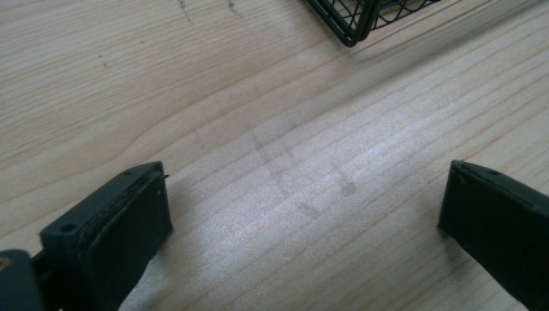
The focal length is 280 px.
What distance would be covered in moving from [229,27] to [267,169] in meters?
0.07

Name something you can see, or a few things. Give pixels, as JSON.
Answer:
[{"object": "basket", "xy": [352, 21]}]

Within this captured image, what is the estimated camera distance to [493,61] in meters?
0.12

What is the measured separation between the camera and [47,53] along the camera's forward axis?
0.413 ft

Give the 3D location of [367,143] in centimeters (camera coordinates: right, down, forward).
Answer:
(3.5, -0.5, 10.8)

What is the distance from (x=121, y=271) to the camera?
0.06 metres

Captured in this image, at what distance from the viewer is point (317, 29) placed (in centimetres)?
13.0

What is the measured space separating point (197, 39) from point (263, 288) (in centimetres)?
10.8

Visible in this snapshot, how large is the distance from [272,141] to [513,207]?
73 mm

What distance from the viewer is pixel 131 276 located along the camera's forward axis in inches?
2.67

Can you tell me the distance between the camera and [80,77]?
12.1cm

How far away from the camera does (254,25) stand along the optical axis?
131 millimetres

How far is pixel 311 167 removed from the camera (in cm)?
10.4

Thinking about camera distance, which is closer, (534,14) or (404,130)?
(404,130)

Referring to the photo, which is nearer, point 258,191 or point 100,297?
point 100,297

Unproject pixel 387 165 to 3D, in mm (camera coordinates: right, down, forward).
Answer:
(42, 4, 105)

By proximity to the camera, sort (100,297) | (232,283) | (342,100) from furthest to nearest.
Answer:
(342,100)
(232,283)
(100,297)

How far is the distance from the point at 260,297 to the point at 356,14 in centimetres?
12.6
